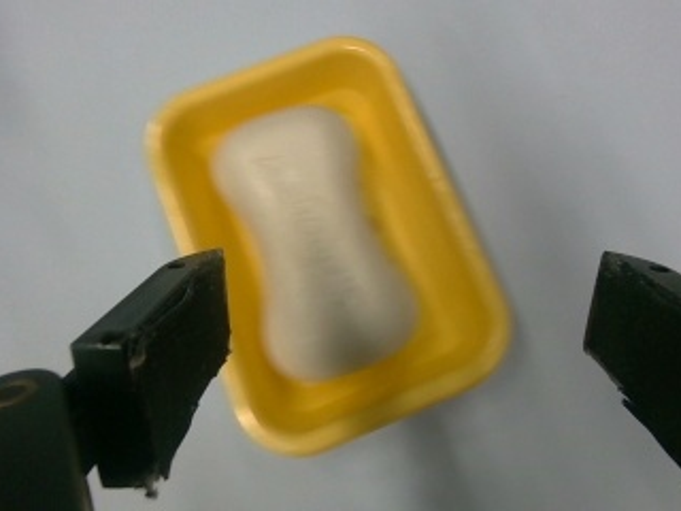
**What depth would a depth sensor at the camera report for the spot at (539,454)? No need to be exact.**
17 cm

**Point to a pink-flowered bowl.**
no pink-flowered bowl visible

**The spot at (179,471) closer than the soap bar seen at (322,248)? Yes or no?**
no

